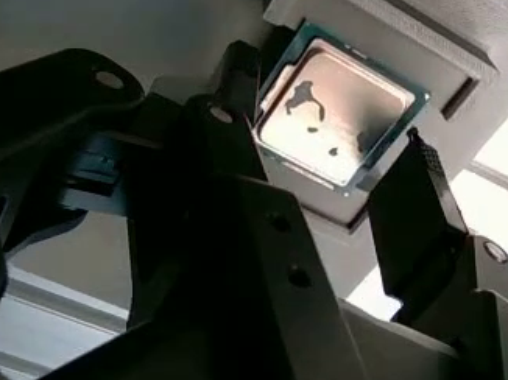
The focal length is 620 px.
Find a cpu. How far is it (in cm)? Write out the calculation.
Location: (335, 111)
Edges: (270, 76), (387, 148)
Size in pixels = √((387 - 270)² + (148 - 76)²) = 137 px
Actual size ≈ 3.6 cm
Distance from the camera = focal length × actual size / size in pixels = 620 × 3.6 / 137 = 16.3 cm
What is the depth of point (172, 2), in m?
0.152
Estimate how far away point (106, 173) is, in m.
0.107
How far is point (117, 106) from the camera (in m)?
0.105
